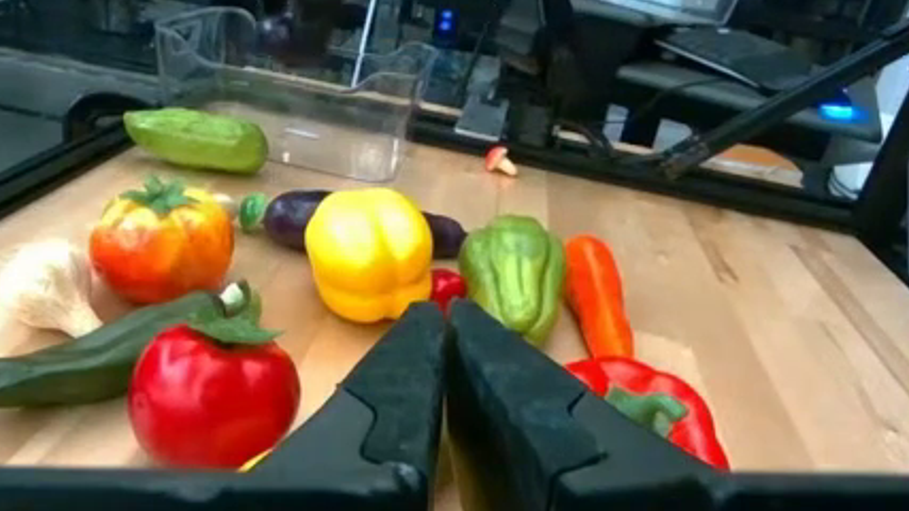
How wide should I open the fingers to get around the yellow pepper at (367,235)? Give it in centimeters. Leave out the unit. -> 7.5
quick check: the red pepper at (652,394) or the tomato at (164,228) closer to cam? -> red pepper
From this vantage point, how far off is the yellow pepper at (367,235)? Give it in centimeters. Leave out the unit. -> 40.7
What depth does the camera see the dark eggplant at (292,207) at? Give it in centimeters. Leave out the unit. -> 48.8
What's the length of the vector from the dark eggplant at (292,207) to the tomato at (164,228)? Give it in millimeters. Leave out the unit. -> 116
